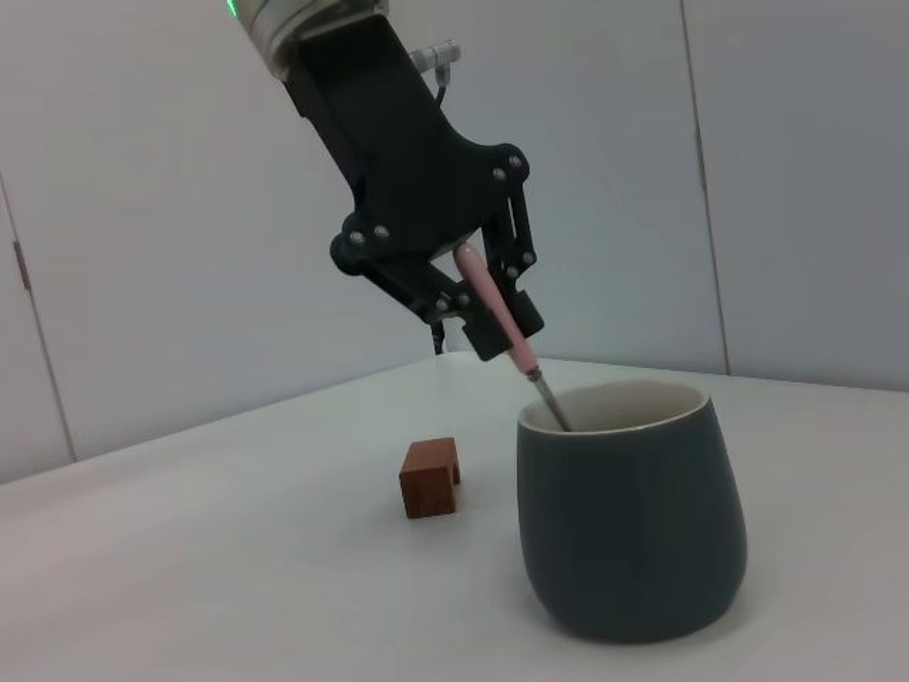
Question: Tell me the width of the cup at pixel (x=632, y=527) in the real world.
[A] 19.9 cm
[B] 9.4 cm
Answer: B

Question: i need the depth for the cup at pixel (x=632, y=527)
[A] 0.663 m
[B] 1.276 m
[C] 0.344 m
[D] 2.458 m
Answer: C

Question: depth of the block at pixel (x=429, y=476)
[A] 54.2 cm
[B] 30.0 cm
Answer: A

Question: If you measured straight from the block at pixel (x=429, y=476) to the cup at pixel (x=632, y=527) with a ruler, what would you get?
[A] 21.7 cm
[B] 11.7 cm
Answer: A

